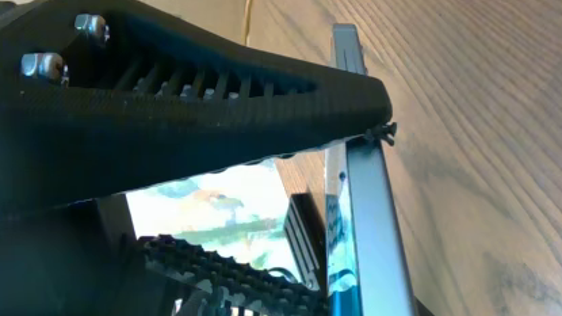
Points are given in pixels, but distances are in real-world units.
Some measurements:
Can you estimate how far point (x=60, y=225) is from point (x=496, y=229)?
About 8.4 inches.

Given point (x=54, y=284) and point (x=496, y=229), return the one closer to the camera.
Point (x=54, y=284).

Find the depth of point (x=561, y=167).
About 7.7 inches.

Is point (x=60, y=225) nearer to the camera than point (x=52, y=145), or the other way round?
Point (x=52, y=145).

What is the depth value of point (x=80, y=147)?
About 2.5 inches.

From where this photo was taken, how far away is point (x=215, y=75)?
About 3.6 inches.

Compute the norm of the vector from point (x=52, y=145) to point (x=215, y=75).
About 1.5 inches.

